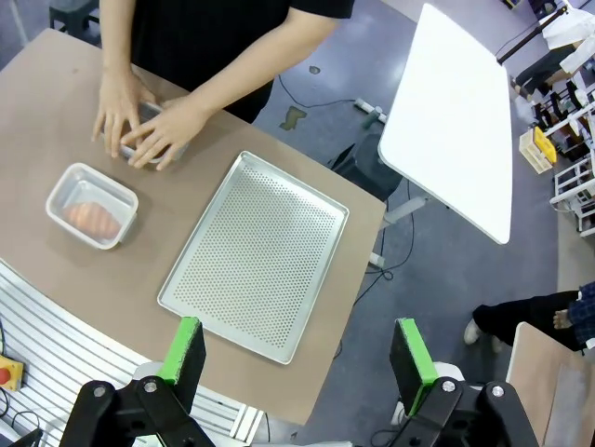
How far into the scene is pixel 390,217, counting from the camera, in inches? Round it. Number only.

54

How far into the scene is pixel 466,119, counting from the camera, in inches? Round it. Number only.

46

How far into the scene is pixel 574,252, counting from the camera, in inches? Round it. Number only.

108

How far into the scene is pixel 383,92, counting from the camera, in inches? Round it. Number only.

91

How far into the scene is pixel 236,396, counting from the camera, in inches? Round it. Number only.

25

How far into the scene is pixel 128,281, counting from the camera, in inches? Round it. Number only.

25

